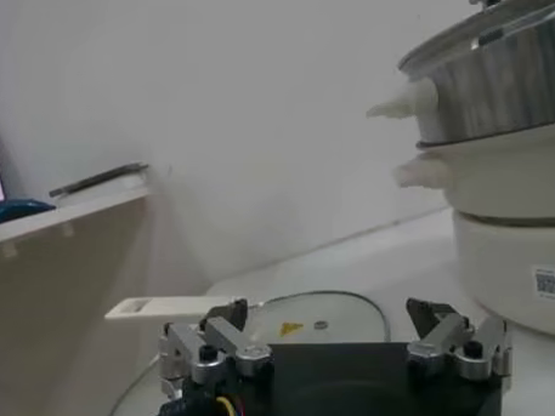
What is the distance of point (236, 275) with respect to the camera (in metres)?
0.75

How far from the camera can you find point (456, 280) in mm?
414

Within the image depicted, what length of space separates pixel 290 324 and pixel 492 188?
0.756 ft

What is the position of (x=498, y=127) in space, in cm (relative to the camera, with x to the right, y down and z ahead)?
(13.9, -5.0, 24.0)

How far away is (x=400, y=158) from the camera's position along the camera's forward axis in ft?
2.21

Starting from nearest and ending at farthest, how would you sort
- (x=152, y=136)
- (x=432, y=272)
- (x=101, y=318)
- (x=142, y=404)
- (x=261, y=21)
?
(x=142, y=404), (x=432, y=272), (x=261, y=21), (x=152, y=136), (x=101, y=318)

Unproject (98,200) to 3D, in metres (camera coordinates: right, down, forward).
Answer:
(-0.261, -0.010, 0.606)

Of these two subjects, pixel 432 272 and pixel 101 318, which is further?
pixel 101 318

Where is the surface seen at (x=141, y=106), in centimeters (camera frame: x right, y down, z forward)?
(-23.6, -17.7, 71.5)

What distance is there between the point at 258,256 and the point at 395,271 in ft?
1.01

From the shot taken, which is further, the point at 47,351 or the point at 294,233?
the point at 47,351

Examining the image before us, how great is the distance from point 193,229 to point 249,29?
36.2 centimetres

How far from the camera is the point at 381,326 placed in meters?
0.37

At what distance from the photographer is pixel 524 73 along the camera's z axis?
0.22m

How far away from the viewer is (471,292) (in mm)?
338

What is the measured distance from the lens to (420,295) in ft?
1.35

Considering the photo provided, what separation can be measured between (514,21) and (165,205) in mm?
637

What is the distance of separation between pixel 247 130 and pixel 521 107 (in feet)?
1.70

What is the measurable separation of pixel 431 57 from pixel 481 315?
0.727 feet

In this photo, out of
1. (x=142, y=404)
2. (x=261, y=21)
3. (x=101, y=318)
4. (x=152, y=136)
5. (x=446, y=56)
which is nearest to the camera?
(x=446, y=56)

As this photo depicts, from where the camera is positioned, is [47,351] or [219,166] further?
[47,351]

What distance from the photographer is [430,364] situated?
5.88 inches

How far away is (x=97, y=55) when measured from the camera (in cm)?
70.7
